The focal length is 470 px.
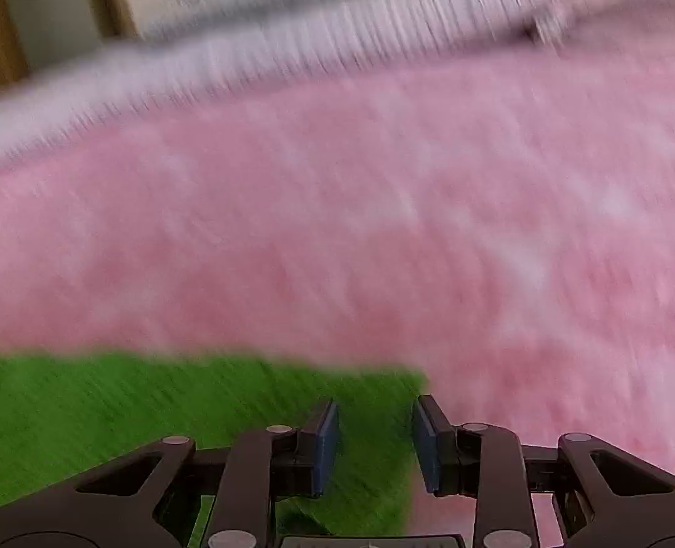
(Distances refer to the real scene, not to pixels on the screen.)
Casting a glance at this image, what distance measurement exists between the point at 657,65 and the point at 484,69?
0.830ft

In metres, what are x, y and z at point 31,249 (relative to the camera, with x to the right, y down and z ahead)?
(-0.330, -0.030, 0.427)

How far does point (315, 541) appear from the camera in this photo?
0.190ft

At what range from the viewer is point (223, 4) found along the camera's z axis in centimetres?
68.1

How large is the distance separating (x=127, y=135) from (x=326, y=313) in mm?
569

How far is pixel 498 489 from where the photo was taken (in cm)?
6.9

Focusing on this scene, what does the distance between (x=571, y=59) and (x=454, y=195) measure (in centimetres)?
41.7

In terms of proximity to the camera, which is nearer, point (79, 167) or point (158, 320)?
point (158, 320)

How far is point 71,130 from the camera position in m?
0.76

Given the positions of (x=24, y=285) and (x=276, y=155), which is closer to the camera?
(x=24, y=285)

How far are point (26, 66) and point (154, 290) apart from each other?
2.31 meters

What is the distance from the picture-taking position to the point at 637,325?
7.44 inches

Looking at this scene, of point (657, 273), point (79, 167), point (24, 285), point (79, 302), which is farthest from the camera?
point (79, 167)

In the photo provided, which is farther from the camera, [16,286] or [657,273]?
[16,286]

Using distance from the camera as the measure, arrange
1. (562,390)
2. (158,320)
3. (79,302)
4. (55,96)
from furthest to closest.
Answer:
(55,96) → (79,302) → (158,320) → (562,390)

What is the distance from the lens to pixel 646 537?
4.8 centimetres

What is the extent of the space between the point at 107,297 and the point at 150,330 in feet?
0.24

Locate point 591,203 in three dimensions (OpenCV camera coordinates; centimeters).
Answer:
(16.8, -4.9, 27.9)

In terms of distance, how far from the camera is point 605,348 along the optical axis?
0.18 m

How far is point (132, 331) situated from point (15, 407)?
9.4cm

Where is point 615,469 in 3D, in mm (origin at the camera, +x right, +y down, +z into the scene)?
(51, 36, 71)

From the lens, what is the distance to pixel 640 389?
0.530 feet

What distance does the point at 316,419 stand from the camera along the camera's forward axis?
0.11 meters
